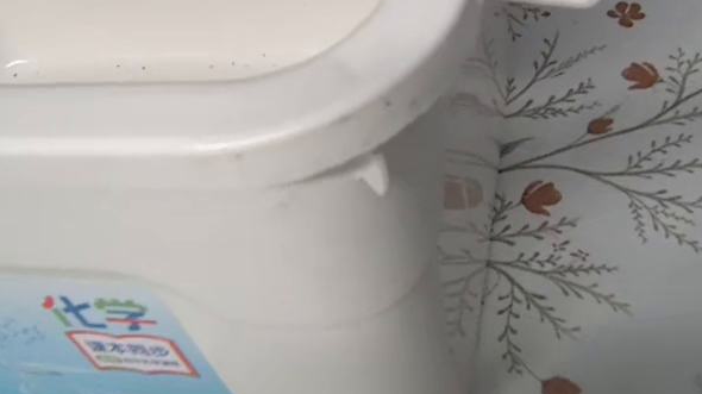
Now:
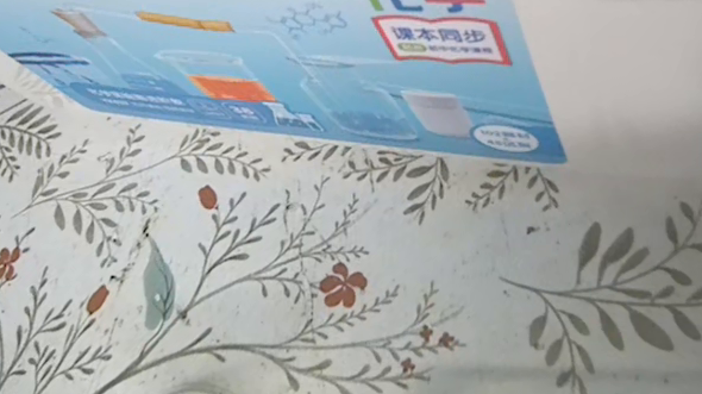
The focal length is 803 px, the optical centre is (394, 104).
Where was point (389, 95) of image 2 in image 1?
out of view
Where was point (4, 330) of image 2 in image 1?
out of view
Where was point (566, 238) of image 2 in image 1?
out of view
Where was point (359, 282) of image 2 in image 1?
out of view
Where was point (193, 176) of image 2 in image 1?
out of view
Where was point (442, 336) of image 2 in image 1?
out of view
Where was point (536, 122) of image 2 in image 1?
out of view
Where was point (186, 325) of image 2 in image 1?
out of view
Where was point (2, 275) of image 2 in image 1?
out of view
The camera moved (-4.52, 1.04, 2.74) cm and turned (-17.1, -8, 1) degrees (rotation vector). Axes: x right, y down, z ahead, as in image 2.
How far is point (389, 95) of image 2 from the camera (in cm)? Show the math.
Same point in image 1: out of view, so can't triangulate
Depth by eye ≈ 21.6 cm
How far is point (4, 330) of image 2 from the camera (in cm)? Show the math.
Same point in image 1: out of view, so can't triangulate
Depth by eye ≈ 28.9 cm
